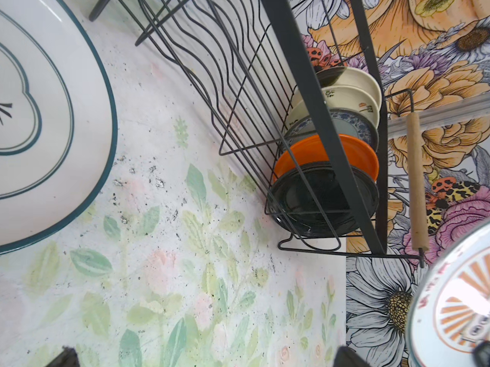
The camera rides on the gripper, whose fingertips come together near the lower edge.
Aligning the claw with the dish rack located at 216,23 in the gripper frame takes 0.7 in to the right and 6.1 in up.
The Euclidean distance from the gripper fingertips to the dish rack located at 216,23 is 16.4 in.
